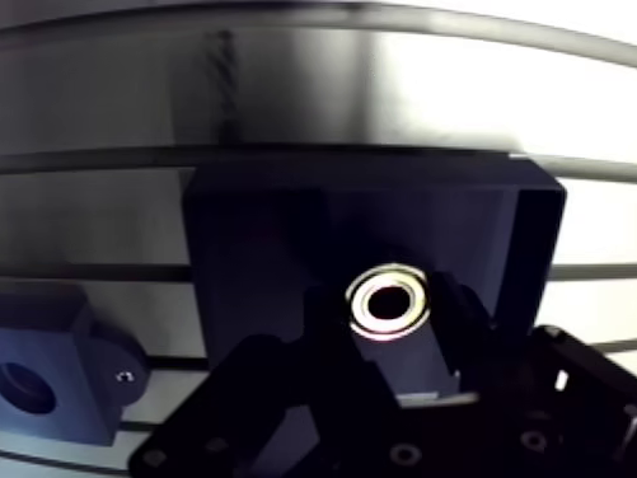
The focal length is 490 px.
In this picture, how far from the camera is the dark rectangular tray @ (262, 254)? 18.3 cm
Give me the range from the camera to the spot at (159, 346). 21.0 cm
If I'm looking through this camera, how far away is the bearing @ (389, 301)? 18.1 cm
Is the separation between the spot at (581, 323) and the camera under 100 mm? No
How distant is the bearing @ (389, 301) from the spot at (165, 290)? 9.1 cm
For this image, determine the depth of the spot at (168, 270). 19.7 cm
